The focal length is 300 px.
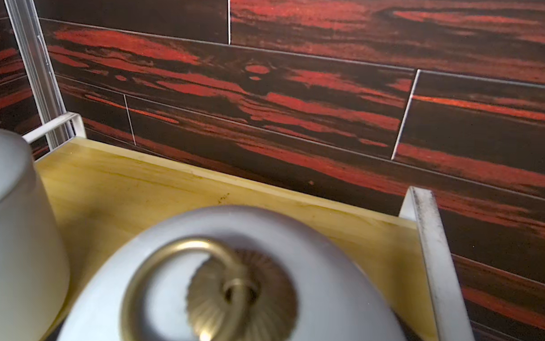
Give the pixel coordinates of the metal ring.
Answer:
(131, 304)

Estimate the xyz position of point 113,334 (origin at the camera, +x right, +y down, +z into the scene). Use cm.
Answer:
(-3.1, 3.0, 5.8)

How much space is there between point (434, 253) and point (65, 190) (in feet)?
0.811

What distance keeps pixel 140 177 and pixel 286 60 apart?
0.237 meters

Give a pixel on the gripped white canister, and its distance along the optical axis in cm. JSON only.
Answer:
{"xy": [87, 333], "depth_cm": 6.0}

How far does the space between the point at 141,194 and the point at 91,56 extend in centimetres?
41.6

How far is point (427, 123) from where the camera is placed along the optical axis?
0.370 metres

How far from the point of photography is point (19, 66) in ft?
1.710

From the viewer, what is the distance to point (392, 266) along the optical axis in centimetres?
19.3

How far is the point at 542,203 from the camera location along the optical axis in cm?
38.1

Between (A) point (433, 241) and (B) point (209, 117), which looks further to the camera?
(B) point (209, 117)

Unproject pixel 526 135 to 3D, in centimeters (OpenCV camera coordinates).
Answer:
(24.7, -3.6, 34.7)

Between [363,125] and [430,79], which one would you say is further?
[363,125]

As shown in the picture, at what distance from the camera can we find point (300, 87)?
0.393m

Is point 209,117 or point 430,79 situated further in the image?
point 209,117

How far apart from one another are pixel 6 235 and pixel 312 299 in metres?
0.103

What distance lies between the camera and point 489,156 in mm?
370

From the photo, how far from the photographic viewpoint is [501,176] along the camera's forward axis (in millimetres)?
379

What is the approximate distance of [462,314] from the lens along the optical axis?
0.173 m
